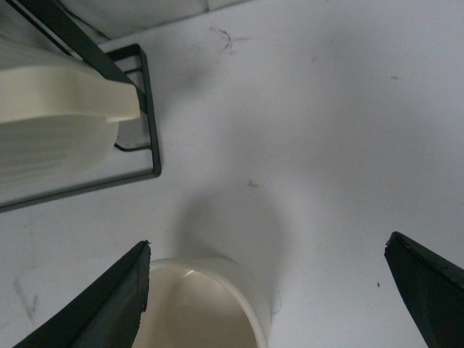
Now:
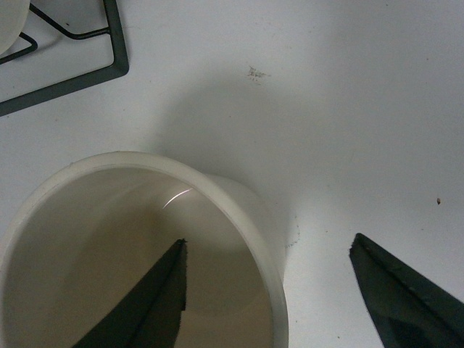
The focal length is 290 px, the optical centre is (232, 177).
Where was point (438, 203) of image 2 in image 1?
[378, 286]
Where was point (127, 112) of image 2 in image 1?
[157, 204]
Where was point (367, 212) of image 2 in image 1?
[330, 290]
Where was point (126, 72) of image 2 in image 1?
[158, 175]
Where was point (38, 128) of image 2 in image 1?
[85, 210]
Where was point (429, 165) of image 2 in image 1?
[371, 258]
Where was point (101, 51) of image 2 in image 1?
[142, 159]
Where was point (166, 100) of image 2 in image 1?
[187, 198]
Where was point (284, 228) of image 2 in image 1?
[270, 299]
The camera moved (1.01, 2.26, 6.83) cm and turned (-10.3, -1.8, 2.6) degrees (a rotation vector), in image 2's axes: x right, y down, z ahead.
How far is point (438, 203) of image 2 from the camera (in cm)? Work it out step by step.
Same point in image 1: (378, 286)
Lens distortion: small
Without the rotation = (378, 286) rotated by (10.3, 1.8, -2.6) degrees = (386, 224)
Shift in x = 386 − 438 = -52 px
Pixels from centre = 386 − 232 = 154 px
Depth = (focal length × move right − pixels from centre × move ahead) ÷ shift = (290 × 1.01 − 154 × 6.83) ÷ (-52) = (292.9 − 1051.82) ÷ (-52) = -758.92 ÷ (-52) = 14.6 cm
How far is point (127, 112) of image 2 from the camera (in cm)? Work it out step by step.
Same point in image 1: (157, 204)
Lens distortion: small
Without the rotation = (157, 204) rotated by (10.3, 1.8, -2.6) degrees = (167, 155)
Shift in y = 155 − 112 = 43 px
Pixels from centre = 155 − 177 = -22 px
Depth = (focal length × move down − pixels from centre × move ahead) ÷ shift = (290 × 2.26 − (-22) × 6.83) ÷ 43 = (655.4 − (-150.26)) ÷ 43 = 805.66 ÷ 43 = 18.7 cm
